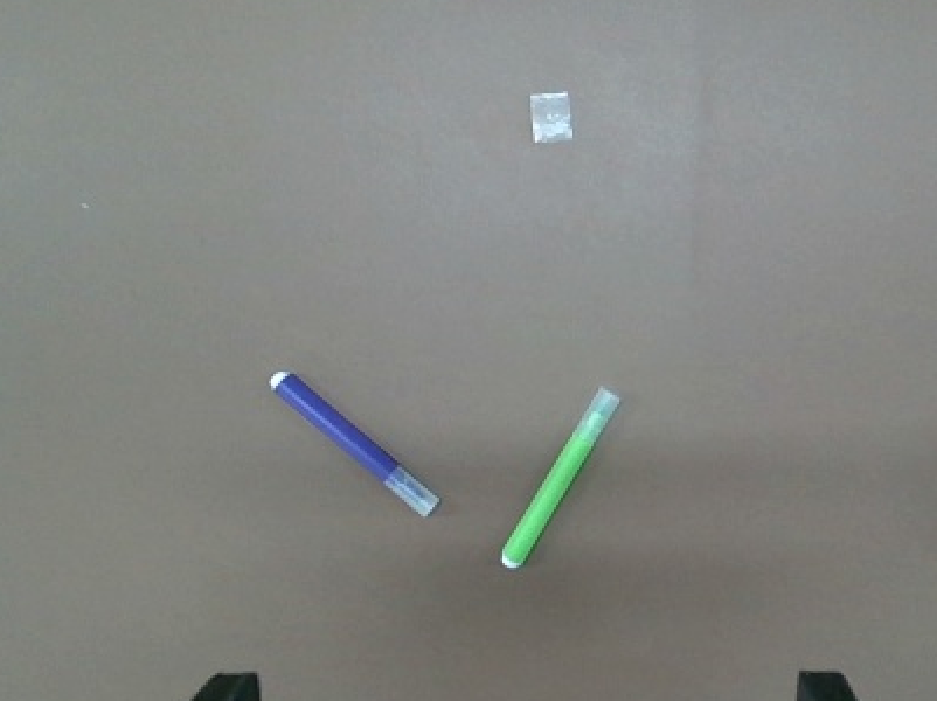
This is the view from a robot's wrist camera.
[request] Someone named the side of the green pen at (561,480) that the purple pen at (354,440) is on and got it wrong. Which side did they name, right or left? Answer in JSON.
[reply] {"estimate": "right"}
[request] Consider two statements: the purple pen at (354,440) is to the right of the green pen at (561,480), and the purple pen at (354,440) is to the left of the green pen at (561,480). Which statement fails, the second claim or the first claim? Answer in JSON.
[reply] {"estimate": "the first claim"}
